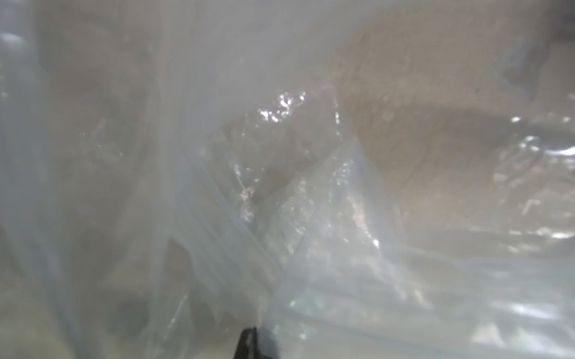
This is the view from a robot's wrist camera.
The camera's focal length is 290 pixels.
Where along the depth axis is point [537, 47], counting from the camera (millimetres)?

97

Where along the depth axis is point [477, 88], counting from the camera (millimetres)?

98

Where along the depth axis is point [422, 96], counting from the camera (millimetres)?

97

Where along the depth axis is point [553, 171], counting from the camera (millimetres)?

101

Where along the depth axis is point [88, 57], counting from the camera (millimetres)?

87

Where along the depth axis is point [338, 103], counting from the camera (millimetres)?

94

